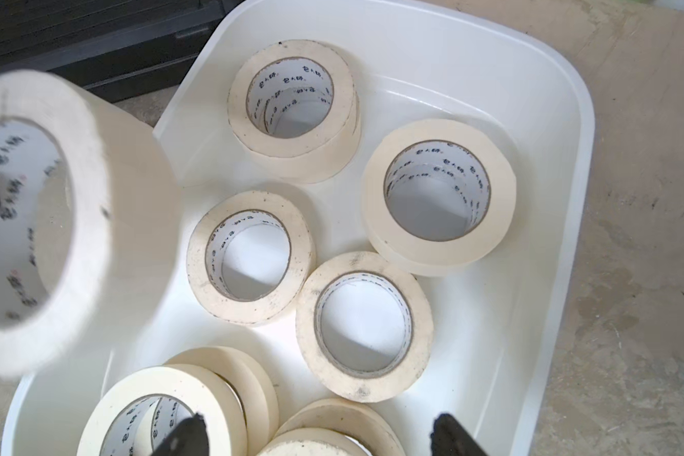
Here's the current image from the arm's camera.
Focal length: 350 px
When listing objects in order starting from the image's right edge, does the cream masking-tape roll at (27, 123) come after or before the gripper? after
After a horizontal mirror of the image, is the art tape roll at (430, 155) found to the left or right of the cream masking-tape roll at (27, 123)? left
